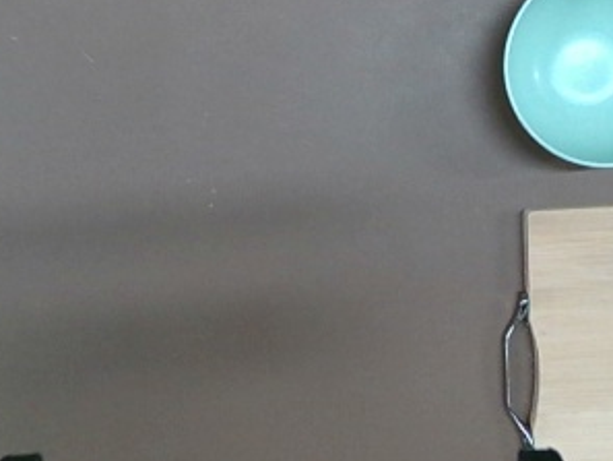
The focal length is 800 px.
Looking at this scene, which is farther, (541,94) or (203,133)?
(203,133)

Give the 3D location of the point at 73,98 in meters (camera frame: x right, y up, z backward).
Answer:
(-0.170, 0.097, -0.583)

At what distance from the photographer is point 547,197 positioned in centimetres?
57.0

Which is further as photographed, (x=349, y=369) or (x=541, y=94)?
(x=349, y=369)

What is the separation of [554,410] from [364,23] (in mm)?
311

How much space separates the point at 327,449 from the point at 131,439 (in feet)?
0.486

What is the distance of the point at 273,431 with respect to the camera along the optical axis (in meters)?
0.610

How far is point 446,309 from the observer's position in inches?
23.08

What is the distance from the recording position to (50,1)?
57.4 centimetres

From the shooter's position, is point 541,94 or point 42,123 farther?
point 42,123

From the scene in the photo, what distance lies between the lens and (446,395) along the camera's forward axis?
596 millimetres

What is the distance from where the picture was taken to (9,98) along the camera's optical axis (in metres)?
0.586

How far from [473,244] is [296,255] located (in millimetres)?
129

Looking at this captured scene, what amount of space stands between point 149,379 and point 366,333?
166mm

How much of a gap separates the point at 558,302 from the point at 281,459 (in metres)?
0.236

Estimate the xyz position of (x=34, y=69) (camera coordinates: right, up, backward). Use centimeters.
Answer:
(-19.8, 11.8, -58.2)

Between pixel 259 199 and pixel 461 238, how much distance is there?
149mm

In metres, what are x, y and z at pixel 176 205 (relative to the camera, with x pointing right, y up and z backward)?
(-0.095, 0.019, -0.589)

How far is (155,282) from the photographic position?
1.967 ft

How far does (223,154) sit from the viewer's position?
58.1 cm

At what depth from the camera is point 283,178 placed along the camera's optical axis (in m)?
0.581
